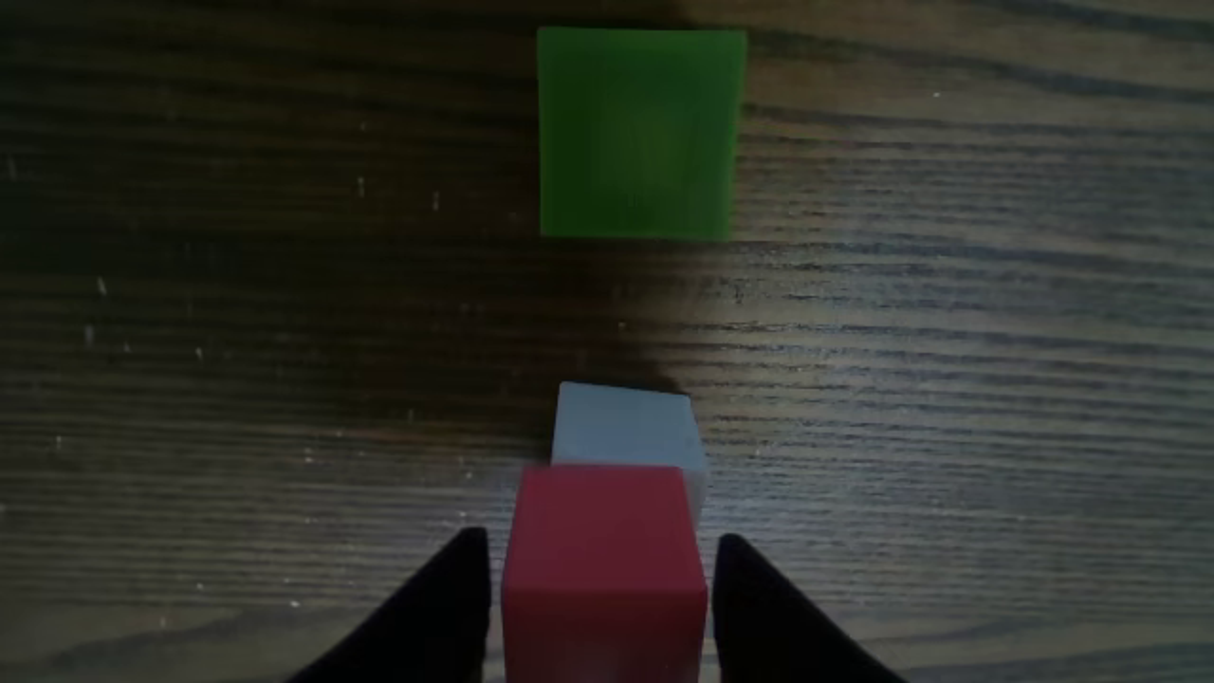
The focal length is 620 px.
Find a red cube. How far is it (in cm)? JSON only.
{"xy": [606, 581], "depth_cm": 7.4}
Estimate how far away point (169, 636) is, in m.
0.15
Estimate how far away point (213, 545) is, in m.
0.14
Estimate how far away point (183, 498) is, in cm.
13.1
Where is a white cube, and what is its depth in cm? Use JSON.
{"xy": [630, 435], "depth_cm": 10.4}
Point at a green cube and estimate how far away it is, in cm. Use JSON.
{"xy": [638, 129], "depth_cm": 7.7}
